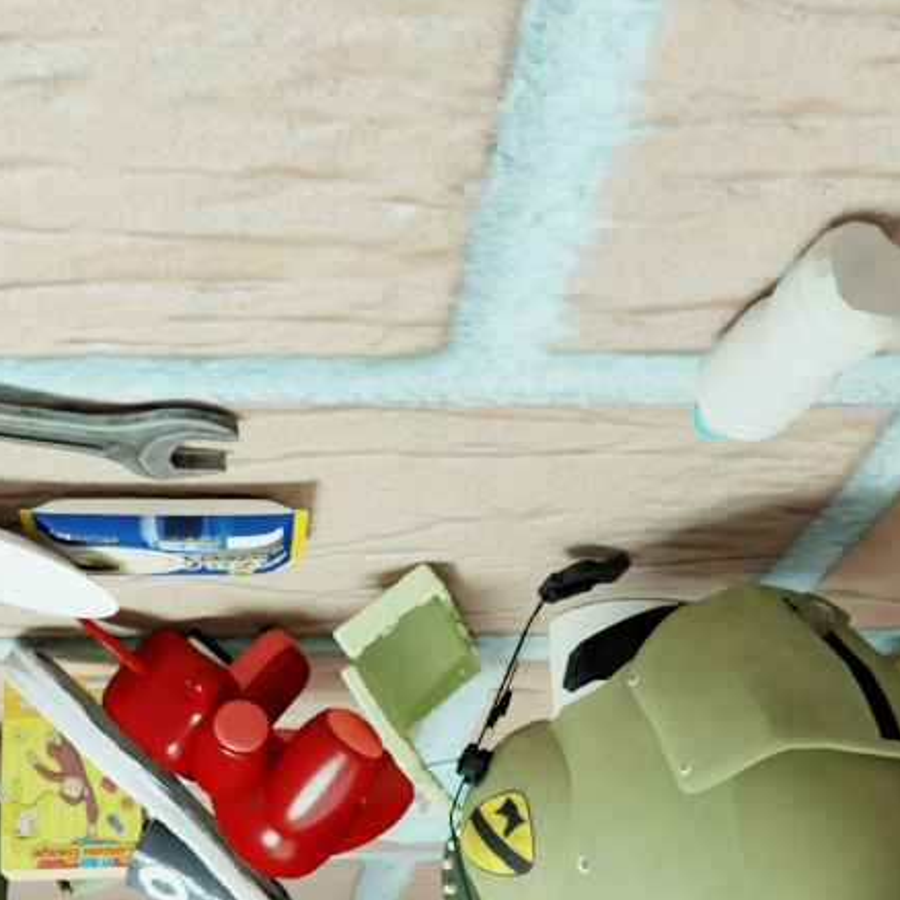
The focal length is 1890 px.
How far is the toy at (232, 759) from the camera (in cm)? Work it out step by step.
Endpoints: (82, 620), (316, 869)
Real span ≈ 20.3 cm
Span in pixels = √((316 − 82)² + (869 − 620)²) = 342 px
Depth = focal length × real span ÷ span in pixels = 1890 × 20.3 ÷ 342 = 112.2 cm
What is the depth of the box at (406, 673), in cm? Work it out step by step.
Endpoints: (340, 624), (448, 811)
Real span ≈ 12.5 cm
Span in pixels = √((448 − 340)² + (811 − 624)²) = 216 px
Depth = focal length × real span ÷ span in pixels = 1890 × 12.5 ÷ 216 = 109.4 cm
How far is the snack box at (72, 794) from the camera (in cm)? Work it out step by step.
Endpoints: (11, 686), (11, 880)
Real span ≈ 12.6 cm
Span in pixels = 880 − 686 = 194 px
Depth = focal length × real span ÷ span in pixels = 1890 × 12.6 ÷ 194 = 122.8 cm
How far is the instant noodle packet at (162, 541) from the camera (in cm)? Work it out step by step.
Endpoints: (25, 532), (305, 532)
Real span ≈ 13.8 cm
Span in pixels = 305 − 25 = 280 px
Depth = focal length × real span ÷ span in pixels = 1890 × 13.8 ÷ 280 = 93.2 cm
